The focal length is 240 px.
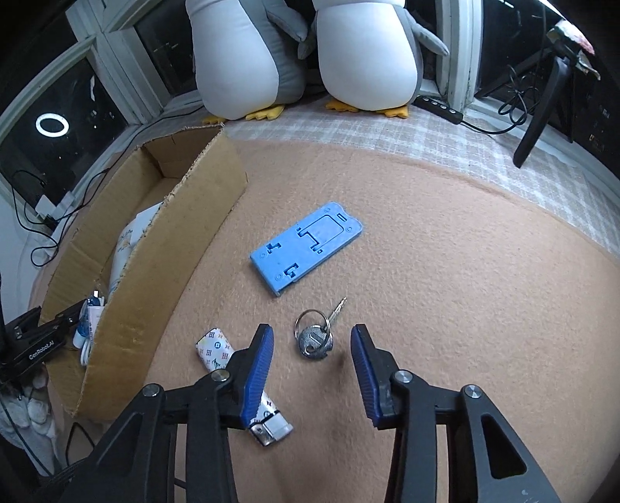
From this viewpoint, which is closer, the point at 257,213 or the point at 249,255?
the point at 249,255

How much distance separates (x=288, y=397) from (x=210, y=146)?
17.5 centimetres

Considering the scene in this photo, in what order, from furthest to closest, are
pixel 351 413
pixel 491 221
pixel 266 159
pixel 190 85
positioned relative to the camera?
pixel 190 85 → pixel 266 159 → pixel 491 221 → pixel 351 413

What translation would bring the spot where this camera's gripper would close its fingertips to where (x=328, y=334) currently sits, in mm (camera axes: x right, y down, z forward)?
(9, 2, 6)

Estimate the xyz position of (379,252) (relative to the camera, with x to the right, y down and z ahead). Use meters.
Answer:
(0.046, -0.011, 0.156)

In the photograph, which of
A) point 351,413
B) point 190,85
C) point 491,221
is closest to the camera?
point 351,413

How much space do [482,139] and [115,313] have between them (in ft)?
1.221

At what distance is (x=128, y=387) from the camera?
122mm

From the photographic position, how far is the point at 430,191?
0.561ft

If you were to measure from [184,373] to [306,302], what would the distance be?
0.103 meters

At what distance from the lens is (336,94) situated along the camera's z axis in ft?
0.759

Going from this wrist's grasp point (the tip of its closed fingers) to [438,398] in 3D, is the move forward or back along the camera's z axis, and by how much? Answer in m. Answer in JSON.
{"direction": "back", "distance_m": 0.066}

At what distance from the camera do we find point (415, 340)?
12.6cm

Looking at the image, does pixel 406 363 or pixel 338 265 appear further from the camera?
pixel 338 265

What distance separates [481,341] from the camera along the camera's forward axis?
11.6cm

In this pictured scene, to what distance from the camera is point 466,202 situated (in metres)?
0.160

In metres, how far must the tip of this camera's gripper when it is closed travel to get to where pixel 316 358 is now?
0.016

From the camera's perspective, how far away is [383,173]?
0.187 meters

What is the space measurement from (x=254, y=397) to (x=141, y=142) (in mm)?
583

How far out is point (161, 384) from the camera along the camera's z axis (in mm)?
140

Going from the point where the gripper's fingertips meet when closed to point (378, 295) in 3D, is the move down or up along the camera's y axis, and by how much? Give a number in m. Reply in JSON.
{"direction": "up", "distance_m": 0.020}

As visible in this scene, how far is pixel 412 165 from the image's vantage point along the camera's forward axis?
0.186 metres

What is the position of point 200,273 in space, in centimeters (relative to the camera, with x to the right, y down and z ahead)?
(-8.8, 0.4, 17.6)

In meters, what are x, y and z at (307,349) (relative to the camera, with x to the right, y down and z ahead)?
(-0.002, 0.047, 0.134)

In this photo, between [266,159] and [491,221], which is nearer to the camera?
[491,221]

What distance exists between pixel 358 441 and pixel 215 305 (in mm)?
130

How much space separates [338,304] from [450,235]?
0.315ft
